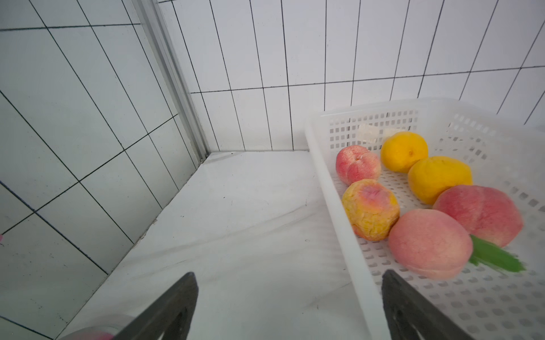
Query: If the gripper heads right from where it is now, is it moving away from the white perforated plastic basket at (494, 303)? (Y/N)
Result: N
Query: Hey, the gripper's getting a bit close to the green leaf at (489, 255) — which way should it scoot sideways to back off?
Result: left
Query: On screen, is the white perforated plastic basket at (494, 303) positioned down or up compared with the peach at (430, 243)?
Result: down
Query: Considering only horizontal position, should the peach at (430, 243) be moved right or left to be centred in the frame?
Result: left
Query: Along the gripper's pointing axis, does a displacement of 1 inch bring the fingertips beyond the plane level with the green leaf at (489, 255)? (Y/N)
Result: N
